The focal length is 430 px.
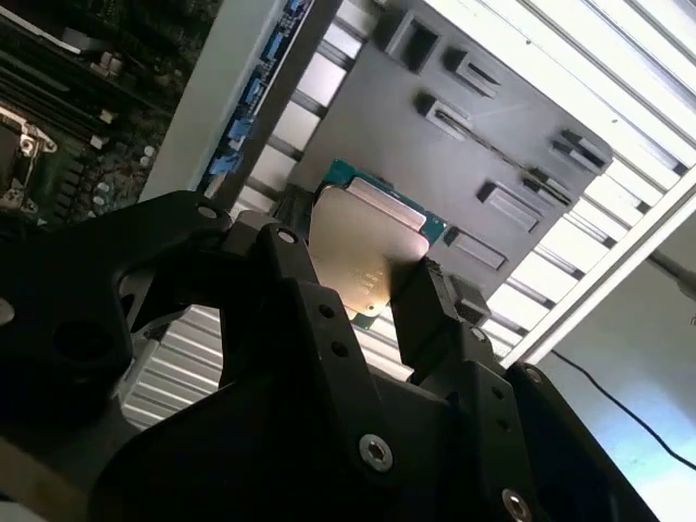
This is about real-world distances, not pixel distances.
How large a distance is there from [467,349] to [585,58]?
1.043 feet

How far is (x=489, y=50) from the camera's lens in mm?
320

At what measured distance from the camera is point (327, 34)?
12.08 inches

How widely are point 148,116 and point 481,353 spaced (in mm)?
296

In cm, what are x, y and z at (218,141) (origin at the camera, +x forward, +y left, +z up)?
(18.8, 5.7, 5.2)

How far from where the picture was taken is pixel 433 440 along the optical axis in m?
0.079

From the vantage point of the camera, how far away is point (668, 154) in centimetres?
35.9

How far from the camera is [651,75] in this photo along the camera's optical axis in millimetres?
331

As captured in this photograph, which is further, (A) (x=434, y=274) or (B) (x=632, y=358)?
(B) (x=632, y=358)

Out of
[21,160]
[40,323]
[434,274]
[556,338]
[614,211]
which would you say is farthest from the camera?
[556,338]

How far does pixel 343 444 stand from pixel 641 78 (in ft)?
1.291

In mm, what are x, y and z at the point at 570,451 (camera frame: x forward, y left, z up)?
(93, -49, -42)

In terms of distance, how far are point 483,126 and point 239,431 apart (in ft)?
1.063

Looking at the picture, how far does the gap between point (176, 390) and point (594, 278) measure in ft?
1.451

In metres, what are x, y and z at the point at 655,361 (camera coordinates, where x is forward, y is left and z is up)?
(1.558, -1.128, -0.372)

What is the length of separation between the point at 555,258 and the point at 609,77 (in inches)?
6.19

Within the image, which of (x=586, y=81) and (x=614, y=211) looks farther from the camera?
(x=614, y=211)

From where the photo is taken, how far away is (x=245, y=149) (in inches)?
12.78

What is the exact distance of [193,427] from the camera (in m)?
0.063

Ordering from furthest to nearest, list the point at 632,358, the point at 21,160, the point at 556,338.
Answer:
1. the point at 632,358
2. the point at 556,338
3. the point at 21,160

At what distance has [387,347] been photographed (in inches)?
17.48

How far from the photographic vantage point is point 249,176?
353 millimetres

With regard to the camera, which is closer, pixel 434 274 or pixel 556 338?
pixel 434 274
